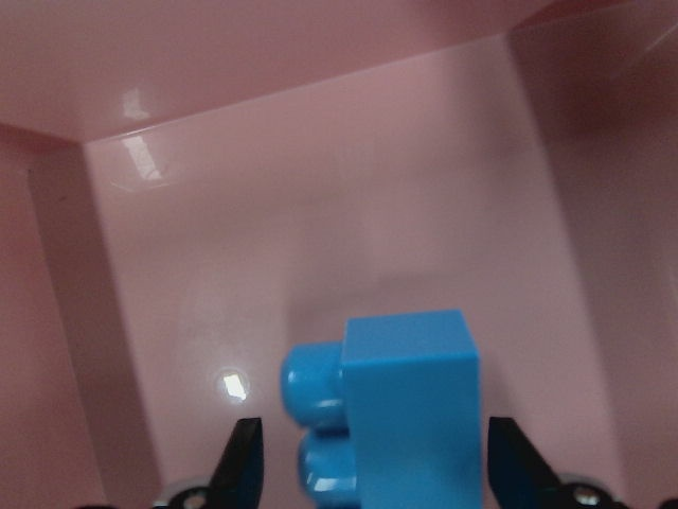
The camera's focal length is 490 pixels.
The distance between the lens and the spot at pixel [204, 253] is 210 millimeters.
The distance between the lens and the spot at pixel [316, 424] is 174 millimeters.
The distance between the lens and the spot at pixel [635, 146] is 206 millimeters.
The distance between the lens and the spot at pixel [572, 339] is 205 millimeters.
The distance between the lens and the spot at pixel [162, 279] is 211 millimeters.
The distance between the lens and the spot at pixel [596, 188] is 206 millimeters.
